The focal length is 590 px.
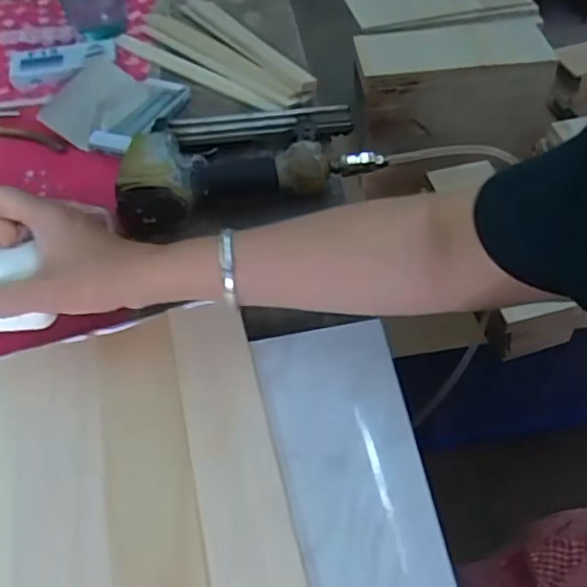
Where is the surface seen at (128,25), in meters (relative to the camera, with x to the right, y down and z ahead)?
(-0.229, -0.378, 0.836)

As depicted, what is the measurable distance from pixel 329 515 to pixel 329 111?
1.389 feet

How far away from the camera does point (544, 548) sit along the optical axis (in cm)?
44.0

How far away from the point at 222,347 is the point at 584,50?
0.86 meters

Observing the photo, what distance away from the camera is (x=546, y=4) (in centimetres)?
188.1

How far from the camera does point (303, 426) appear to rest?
447mm

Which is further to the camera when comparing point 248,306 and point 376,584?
point 248,306

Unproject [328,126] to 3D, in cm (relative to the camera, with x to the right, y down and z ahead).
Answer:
(3.9, -18.3, 63.4)

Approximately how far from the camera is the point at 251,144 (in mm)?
637

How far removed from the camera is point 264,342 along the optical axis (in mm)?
491

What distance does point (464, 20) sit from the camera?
85.6cm

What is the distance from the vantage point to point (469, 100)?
0.84m

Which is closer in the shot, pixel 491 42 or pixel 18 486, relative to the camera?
pixel 18 486

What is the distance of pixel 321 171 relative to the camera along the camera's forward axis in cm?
56.4

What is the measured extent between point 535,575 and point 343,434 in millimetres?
172

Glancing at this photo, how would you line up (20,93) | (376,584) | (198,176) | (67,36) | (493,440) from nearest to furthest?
(376,584) → (198,176) → (20,93) → (67,36) → (493,440)

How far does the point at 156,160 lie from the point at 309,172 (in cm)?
14.3

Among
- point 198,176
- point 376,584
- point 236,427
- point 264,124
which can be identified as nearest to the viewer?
point 376,584

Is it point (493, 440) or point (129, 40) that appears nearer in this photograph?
point (129, 40)

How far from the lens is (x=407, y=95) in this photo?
0.82 m

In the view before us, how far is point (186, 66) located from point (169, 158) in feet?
0.81

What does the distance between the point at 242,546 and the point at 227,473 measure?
0.05 m

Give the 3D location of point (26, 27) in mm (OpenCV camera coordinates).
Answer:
(-368, -373, 846)
